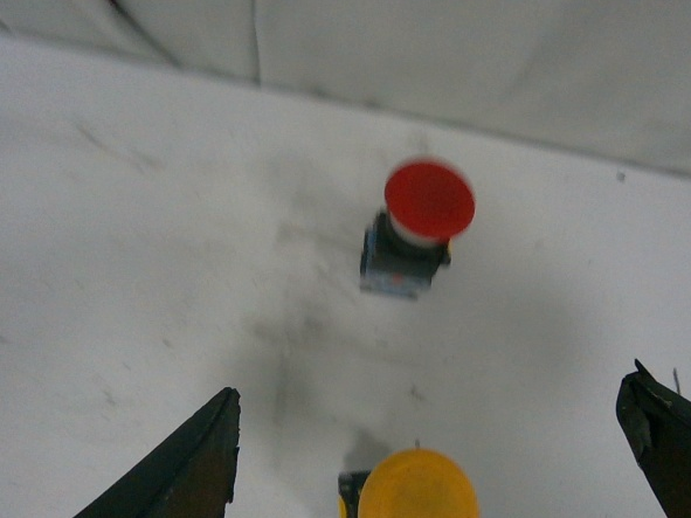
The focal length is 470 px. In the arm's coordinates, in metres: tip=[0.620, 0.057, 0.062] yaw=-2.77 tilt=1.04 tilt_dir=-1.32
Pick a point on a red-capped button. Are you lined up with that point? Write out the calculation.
Red-capped button: at (429, 201)
Going straight down, the gripper lands at: (335, 465)
Offset right in the image ≈ 0.022 m
Offset up in the image ≈ 0.089 m
Image right, in the arm's axes = (cos(yaw), sin(yaw)) = (cos(-2.77), sin(-2.77)) = (-0.932, -0.363)
Image up, in the arm's axes = (-sin(yaw), cos(yaw)) = (0.363, -0.932)
Move = offset right · image right + offset up · image up = 0.022 · (-0.932, -0.363) + 0.089 · (0.363, -0.932) = (0.012, -0.091) m
Target = tip + move = (0.620, 0.057) + (0.012, -0.091) = (0.632, -0.034) m
Length of the move = √(0.012² + (-0.091)²) = 0.092 m
Lined up (within 0.02 m)? 0.092 ≥ 0.02, so no
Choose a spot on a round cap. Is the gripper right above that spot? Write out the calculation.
Round cap: at (417, 505)
Going straight down, the gripper lands at: (335, 465)
Offset right in the image ≈ 0.016 m
Offset up in the image ≈ -0.019 m
Image right, in the arm's axes = (cos(yaw), sin(yaw)) = (cos(-2.77), sin(-2.77)) = (-0.932, -0.363)
Image up, in the arm's axes = (-sin(yaw), cos(yaw)) = (0.363, -0.932)
Move = offset right · image right + offset up · image up = 0.016 · (-0.932, -0.363) + (-0.019) · (0.363, -0.932) = (-0.022, 0.012) m
Target = tip + move = (0.620, 0.057) + (-0.022, 0.012) = (0.598, 0.069) m
Length of the move = √((-0.022)² + 0.012²) = 0.025 m
Lined up (within 0.02 m)? 0.025 ≥ 0.02, so no
